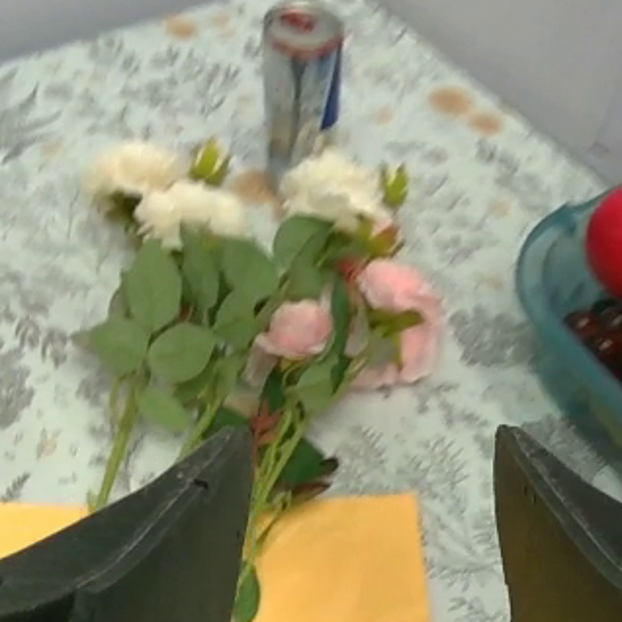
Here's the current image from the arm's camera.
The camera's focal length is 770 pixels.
### Is the width of the can above 1 in? (yes/no)
Yes.

### wondering how long the can is
Around 3.9 in long.

### how far is it the can at x=304, y=65 to the blue tub at x=554, y=288
The distance is about 8.3 in.

